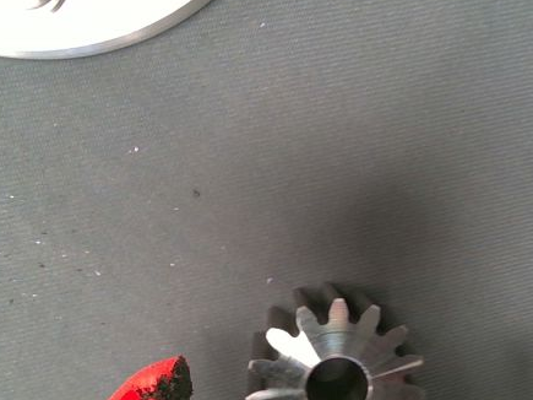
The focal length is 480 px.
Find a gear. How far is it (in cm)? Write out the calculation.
Pixel: (336, 389)
Endpoints: (263, 387), (406, 382)
Size in the image = √((406 - 263)² + (387 - 382)²) = 143 px
Real size ≈ 3.4 cm
Distance = focal length · real size / size in the image = 480 · 3.4 / 143 = 11.4 cm
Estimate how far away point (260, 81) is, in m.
0.120
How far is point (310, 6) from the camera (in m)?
0.119
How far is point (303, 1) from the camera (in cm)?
11.9
